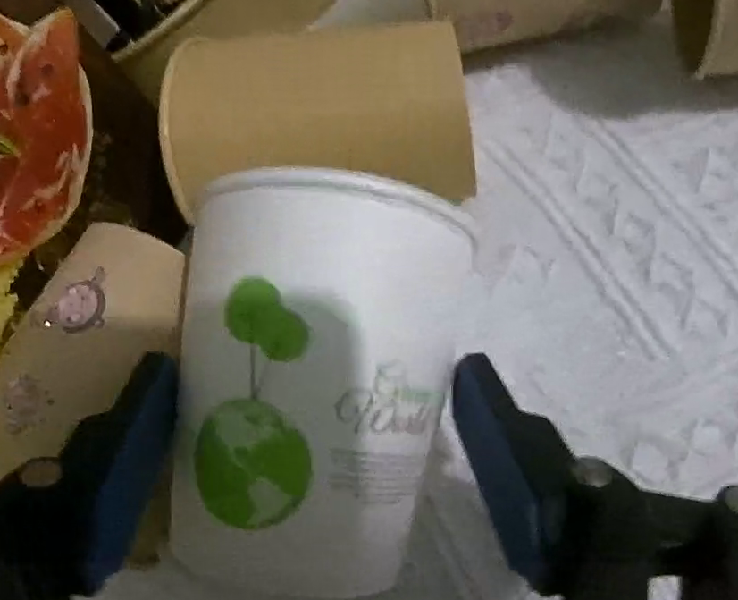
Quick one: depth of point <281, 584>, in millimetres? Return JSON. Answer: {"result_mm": 96}
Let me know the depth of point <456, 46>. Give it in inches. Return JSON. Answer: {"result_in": 5.1}
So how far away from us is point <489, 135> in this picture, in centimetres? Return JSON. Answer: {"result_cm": 17.7}
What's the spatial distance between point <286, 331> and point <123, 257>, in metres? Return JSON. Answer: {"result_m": 0.065}
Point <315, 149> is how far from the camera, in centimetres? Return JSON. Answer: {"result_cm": 13.7}
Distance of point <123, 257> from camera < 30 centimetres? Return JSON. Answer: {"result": true}
